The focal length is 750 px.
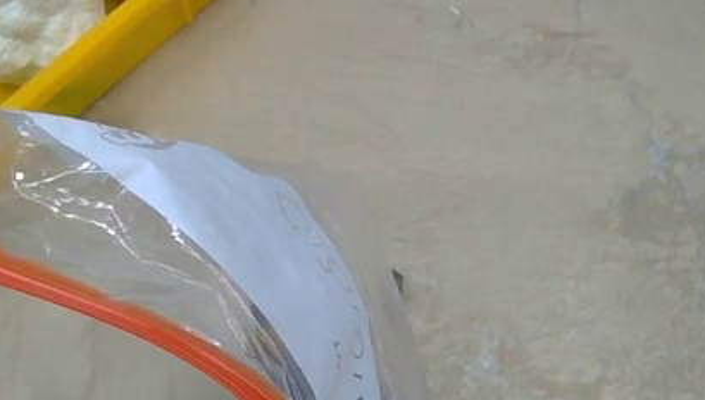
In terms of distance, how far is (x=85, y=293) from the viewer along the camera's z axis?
0.115 m

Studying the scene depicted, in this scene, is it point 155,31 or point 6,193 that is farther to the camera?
point 155,31

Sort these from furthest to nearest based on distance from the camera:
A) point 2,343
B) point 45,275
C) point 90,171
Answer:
point 2,343
point 90,171
point 45,275

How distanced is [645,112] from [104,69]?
361mm

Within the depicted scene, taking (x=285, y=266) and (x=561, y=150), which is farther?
(x=561, y=150)

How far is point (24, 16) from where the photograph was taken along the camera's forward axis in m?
0.454

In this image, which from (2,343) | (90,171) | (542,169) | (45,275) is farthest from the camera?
(542,169)

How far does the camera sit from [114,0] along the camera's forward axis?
0.515 metres

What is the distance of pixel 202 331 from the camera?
0.121 m

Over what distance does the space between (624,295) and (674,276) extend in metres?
0.035

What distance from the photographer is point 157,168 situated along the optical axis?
14.7 cm

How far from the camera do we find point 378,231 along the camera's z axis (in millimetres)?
472

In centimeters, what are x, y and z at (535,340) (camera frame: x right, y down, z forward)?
(10.8, 8.4, 44.1)

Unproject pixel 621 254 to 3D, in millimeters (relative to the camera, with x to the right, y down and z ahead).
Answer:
(166, 34, 467)

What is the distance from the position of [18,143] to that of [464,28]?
0.444m

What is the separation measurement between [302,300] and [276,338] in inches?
0.60

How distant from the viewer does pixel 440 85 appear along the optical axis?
1.713 feet

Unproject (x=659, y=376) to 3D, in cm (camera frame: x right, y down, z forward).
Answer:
(17.8, 10.3, 43.2)

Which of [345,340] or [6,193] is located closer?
[6,193]

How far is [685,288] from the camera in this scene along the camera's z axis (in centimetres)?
45.7

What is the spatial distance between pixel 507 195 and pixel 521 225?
22 millimetres

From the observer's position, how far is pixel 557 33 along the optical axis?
54.2 cm
